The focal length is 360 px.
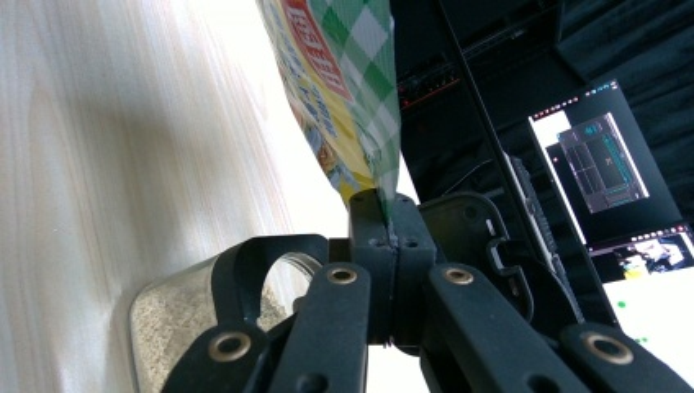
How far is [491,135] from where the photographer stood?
4.090 ft

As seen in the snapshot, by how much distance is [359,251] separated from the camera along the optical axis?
8.0 centimetres

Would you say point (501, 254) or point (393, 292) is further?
point (501, 254)

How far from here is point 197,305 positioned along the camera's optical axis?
144 millimetres

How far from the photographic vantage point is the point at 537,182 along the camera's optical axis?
1.794m

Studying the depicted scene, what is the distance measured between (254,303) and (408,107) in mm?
2199

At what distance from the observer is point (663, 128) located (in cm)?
167.5

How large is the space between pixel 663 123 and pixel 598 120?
0.401 meters

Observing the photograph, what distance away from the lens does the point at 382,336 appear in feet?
0.272

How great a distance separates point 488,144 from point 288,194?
3.643ft

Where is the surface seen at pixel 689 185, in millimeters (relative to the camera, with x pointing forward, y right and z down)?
(1580, 1534, -48)

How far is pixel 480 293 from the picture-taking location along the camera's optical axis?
66 mm

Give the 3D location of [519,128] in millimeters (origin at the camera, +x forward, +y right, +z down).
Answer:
(1701, 832, -327)

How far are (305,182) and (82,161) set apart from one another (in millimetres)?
190

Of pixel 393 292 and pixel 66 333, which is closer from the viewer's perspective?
pixel 393 292

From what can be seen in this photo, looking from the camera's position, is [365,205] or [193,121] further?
[193,121]

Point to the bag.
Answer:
(352, 90)

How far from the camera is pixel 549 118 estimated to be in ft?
5.361
